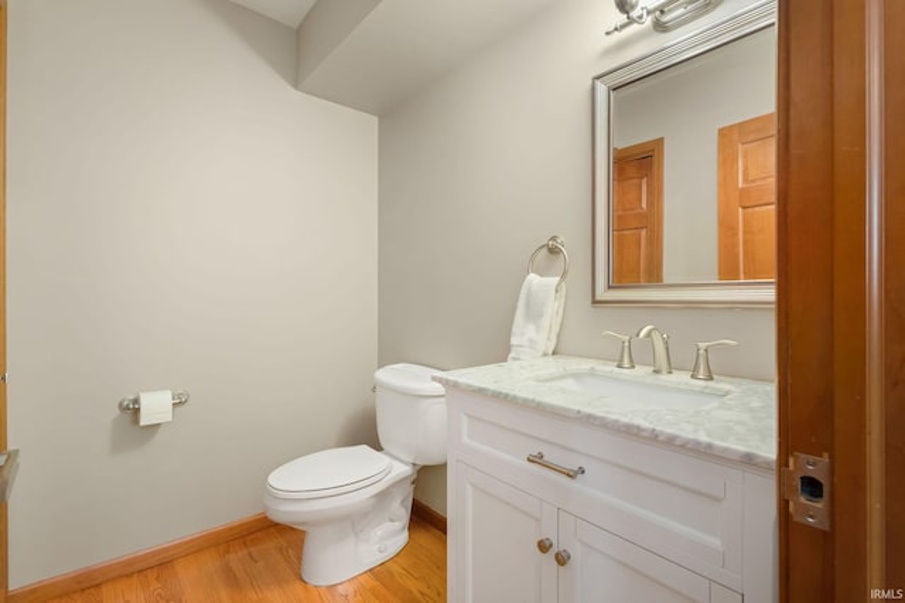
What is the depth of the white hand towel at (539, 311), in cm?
140.9
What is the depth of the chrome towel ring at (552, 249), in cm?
142.5
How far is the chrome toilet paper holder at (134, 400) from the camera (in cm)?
160.8
